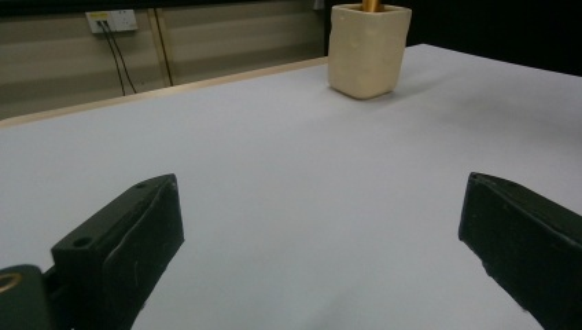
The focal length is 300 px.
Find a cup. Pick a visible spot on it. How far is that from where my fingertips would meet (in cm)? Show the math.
Where the fingertips would meet: at (316, 185), depth ≈ 11.4 cm
Cup: at (368, 47), depth ≈ 36.2 cm
Forward = object depth − fingertip depth = 36.2 − 11.4 = 24.8 cm
Right of the fingertips ≈ 8.4 cm
Down from the fingertips ≈ -15.1 cm
Distance = √(forward² + right² + down²) = √(24.8² + 8.4² + (-15.1)²) = 30.2 cm
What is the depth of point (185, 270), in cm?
18.5
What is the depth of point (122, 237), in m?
0.060
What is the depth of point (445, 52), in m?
0.621
